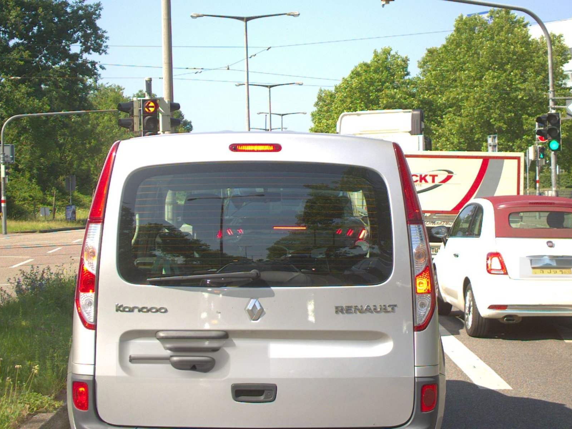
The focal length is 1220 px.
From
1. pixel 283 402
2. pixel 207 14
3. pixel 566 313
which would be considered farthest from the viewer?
pixel 207 14

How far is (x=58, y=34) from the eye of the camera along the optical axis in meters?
73.4

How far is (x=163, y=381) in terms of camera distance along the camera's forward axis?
5465 mm

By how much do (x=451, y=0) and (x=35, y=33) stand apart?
49.8 metres

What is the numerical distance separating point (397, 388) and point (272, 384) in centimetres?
55

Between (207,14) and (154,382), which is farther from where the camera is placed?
(207,14)

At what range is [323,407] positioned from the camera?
5308 millimetres

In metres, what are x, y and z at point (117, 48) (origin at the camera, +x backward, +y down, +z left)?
(-74.88, -10.12, 10.30)

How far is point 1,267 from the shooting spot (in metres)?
27.6

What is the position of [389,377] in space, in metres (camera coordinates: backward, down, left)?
(-5.37, 0.71, -0.45)

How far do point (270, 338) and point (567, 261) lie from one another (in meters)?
7.54

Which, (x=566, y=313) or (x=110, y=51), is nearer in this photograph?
(x=566, y=313)

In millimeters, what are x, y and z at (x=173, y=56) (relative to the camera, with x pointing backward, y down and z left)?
(-23879, -3057, 2200)

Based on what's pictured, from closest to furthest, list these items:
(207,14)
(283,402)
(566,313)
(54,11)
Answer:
(283,402) → (566,313) → (207,14) → (54,11)

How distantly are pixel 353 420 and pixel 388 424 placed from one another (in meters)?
0.15

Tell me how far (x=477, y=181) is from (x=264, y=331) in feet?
49.4

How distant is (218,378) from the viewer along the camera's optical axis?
5.50 m

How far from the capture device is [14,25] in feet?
230

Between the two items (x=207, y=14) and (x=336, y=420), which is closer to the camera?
(x=336, y=420)

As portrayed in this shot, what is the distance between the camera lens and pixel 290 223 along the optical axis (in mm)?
5359

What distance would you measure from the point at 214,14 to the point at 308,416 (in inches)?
2183

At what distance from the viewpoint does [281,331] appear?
17.6 feet

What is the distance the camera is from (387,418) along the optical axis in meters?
5.37
